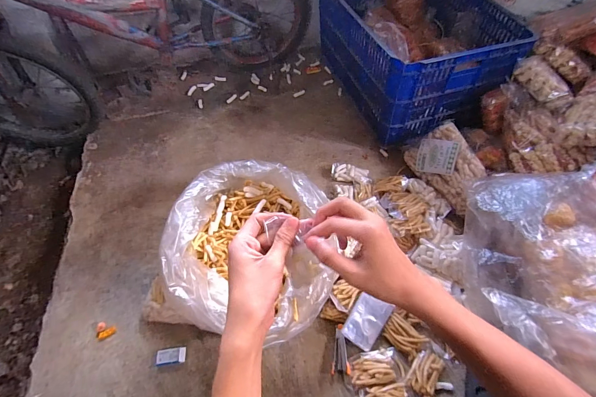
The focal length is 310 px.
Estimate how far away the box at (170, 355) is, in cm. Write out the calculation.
Opposite edges: (155, 358), (186, 354)
True span: about 6.3 cm
Apparent span = sqrt((186 - 155)^2 + (358 - 354)^2) = 31 px
Distance = focal length * true span / apparent span = 310 * 6.3 / 31 = 63.0 cm
